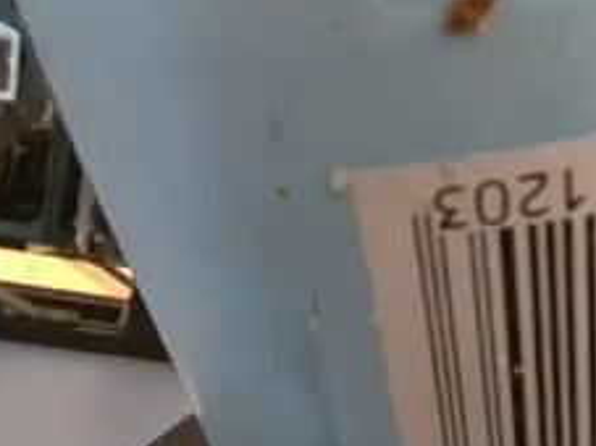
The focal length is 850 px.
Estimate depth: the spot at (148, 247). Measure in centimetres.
That's 6.1 cm.
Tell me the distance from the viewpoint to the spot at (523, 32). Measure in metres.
The depth is 0.046 m.
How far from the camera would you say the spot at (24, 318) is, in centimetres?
I'd say 69.5 cm.
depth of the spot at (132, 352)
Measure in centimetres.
It's roughly 70.5 cm from the lens.
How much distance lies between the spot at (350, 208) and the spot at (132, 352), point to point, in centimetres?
Around 67.7 cm, point to point.
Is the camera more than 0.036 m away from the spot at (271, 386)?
yep
